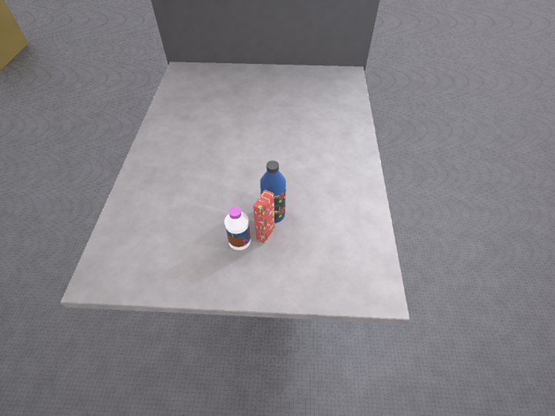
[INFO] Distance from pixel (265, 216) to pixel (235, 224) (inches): 3
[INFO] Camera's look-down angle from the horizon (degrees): 52
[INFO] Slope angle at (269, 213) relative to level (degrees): 90
